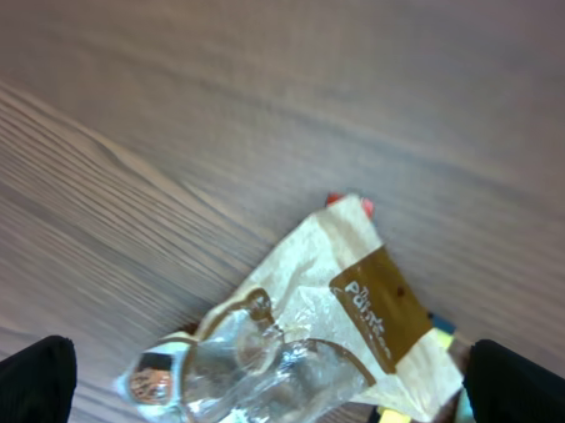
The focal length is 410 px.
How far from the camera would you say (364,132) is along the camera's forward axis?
31.6 cm

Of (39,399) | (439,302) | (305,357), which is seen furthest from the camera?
(439,302)

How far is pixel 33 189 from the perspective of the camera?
1.053ft

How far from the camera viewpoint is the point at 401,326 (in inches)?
11.09

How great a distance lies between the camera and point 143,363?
11.16 inches

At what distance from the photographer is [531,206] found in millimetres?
310

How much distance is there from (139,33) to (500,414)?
0.344 metres

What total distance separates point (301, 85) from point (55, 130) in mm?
201

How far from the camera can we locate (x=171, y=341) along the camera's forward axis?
0.288 meters

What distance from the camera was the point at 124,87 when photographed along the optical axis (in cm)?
32.2

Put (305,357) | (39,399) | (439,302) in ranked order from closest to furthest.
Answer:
(39,399) → (305,357) → (439,302)

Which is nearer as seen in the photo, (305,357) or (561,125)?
(305,357)

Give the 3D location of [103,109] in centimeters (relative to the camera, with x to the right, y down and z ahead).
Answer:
(-14.4, -8.3, 32.2)

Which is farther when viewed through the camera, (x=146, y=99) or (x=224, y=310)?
(x=146, y=99)

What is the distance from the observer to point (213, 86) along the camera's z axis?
320 mm

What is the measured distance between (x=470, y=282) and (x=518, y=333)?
5.2 cm

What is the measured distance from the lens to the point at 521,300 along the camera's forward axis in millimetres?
308

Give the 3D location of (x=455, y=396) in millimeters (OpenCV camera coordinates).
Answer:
(130, 139, 306)

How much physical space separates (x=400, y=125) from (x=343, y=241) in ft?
0.347

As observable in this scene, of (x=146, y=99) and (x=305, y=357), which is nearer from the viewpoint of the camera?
(x=305, y=357)

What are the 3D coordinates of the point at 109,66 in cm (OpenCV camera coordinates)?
(-14.0, -11.7, 32.3)

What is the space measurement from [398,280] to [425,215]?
5.6cm

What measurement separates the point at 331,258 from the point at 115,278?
171 millimetres
